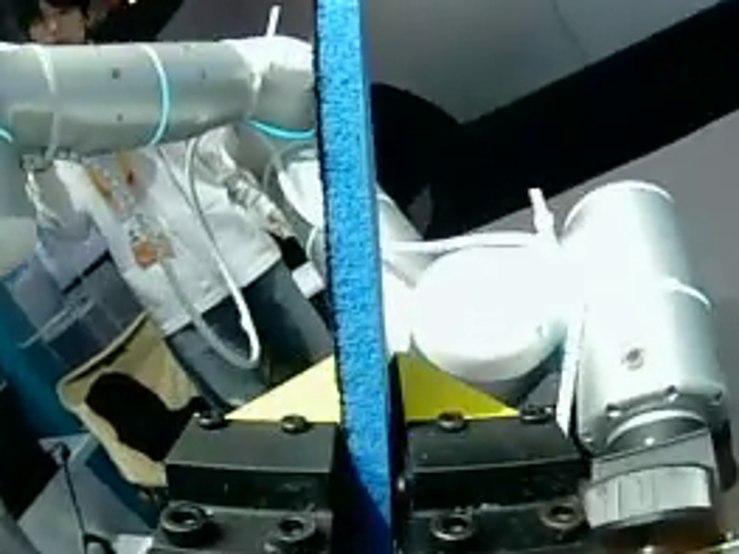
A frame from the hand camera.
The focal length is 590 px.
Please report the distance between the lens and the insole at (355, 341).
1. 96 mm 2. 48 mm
1. 96 mm

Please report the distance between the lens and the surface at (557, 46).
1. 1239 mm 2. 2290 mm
2. 2290 mm

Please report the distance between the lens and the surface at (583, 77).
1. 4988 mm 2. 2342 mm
2. 2342 mm

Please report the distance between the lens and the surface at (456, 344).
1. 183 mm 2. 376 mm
2. 376 mm

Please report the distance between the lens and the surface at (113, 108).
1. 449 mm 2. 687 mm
1. 449 mm

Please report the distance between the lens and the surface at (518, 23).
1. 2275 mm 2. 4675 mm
1. 2275 mm

